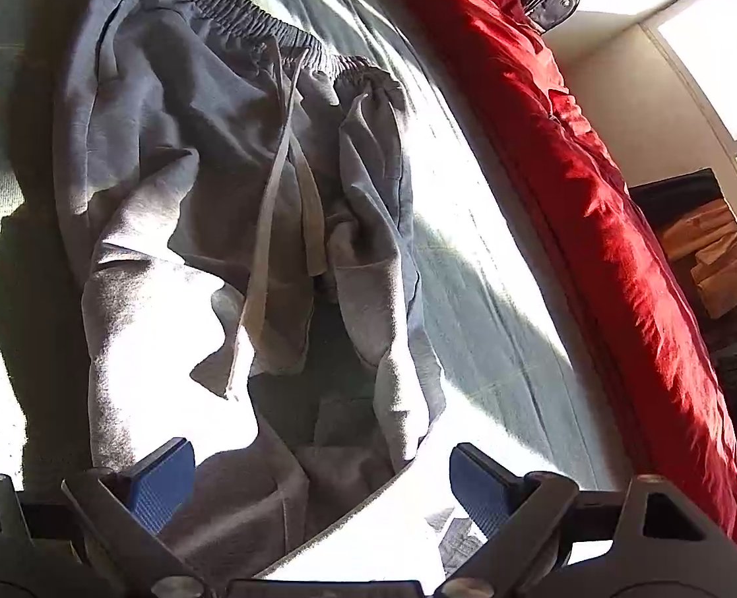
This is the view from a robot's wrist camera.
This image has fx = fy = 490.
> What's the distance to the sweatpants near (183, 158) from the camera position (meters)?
0.296
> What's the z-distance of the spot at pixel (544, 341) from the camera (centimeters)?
61.5
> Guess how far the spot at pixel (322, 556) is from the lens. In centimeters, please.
20.7
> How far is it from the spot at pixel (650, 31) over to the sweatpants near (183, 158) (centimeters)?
267.3
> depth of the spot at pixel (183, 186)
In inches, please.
11.4
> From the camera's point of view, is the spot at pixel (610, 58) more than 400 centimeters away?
No
